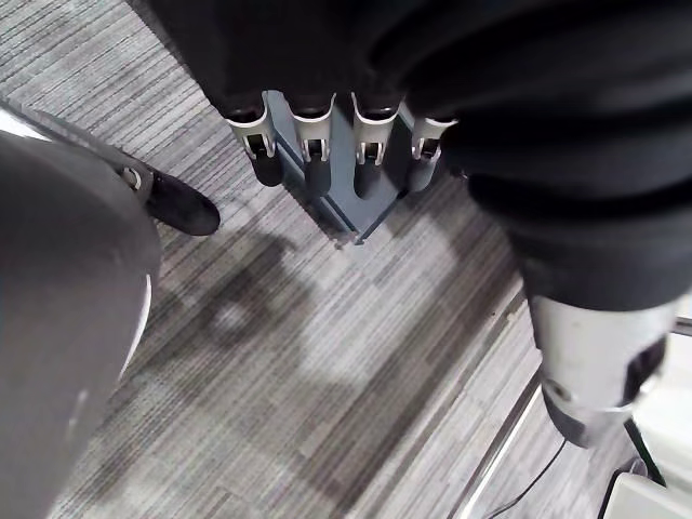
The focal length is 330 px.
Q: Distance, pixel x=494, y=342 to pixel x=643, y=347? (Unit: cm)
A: about 78.1 cm
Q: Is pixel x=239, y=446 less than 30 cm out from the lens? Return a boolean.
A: false
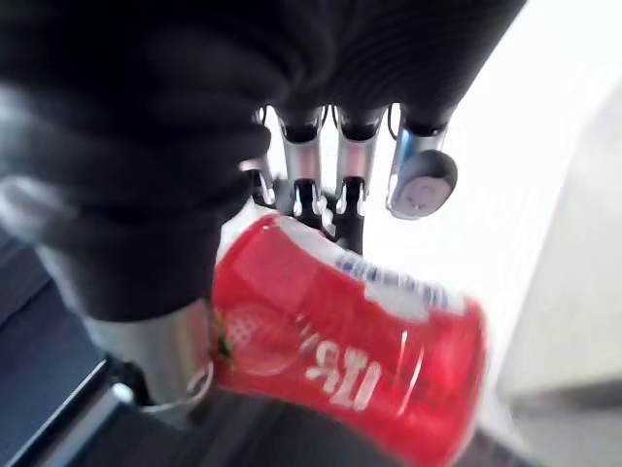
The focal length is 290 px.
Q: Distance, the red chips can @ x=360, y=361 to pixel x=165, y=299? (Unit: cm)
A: about 5.8 cm
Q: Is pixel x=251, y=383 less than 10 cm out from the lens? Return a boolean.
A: true
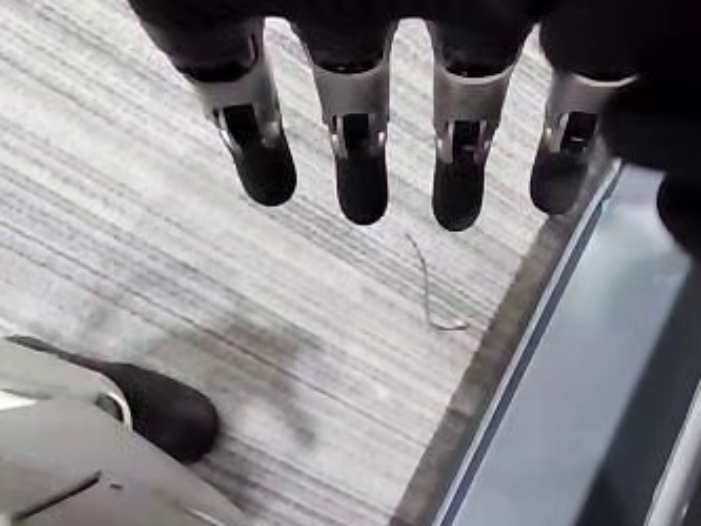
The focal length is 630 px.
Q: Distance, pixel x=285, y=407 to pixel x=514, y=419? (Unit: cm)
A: about 20.7 cm
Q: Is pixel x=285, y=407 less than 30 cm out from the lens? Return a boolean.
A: false
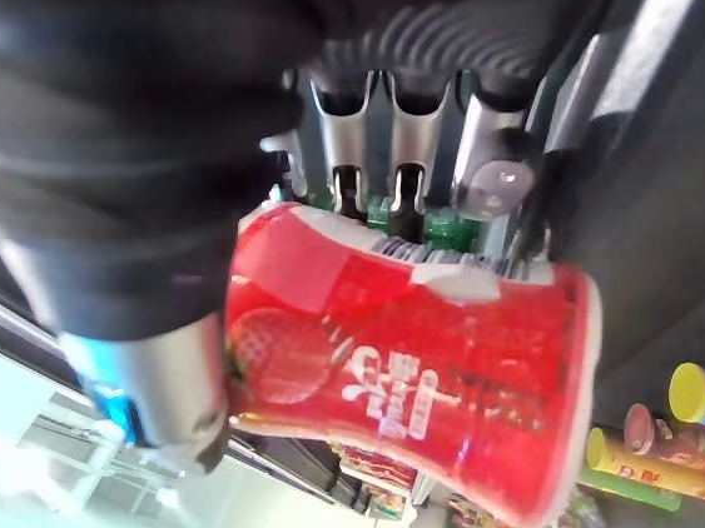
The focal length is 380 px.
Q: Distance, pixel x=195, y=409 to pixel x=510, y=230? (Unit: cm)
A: about 14.4 cm
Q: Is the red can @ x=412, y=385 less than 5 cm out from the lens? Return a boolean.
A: false
